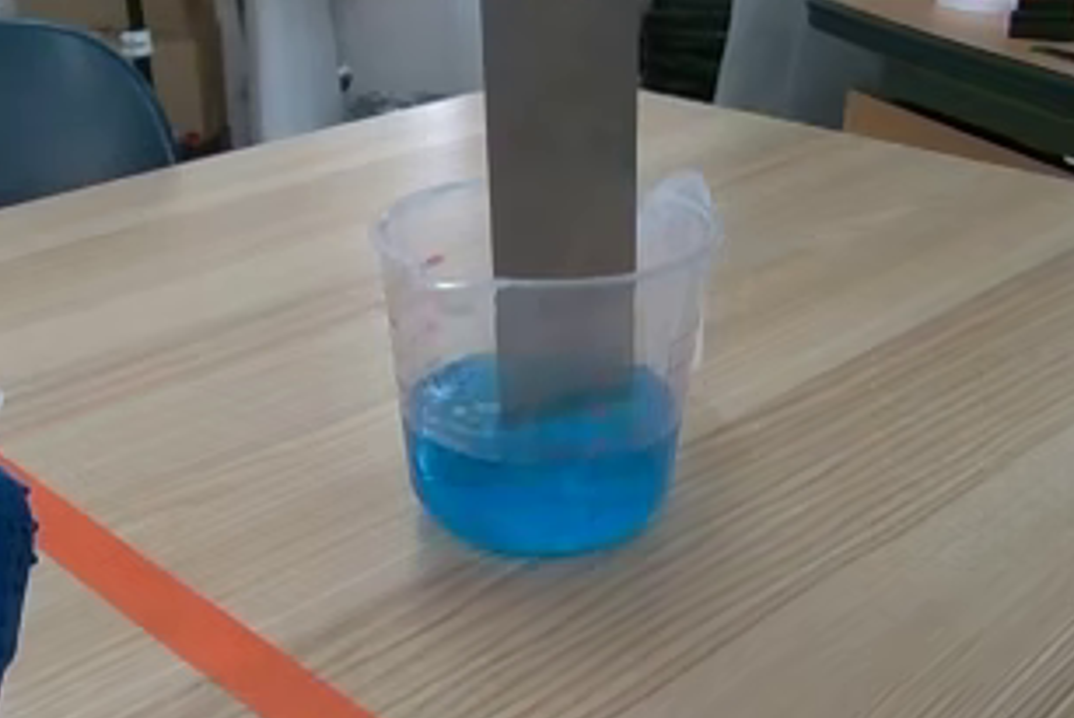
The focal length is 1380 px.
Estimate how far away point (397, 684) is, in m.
0.337
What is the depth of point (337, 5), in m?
2.565
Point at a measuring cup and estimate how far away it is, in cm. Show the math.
Location: (543, 390)
Edge pixels: (396, 375), (693, 361)
Apparent span = √((693 − 396)² + (375 − 361)²) = 297 px
Physical span ≈ 8.0 cm
Distance from the camera = focal length × physical span / apparent span = 1380 × 8.0 / 297 = 37.2 cm
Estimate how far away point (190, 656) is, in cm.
34.8
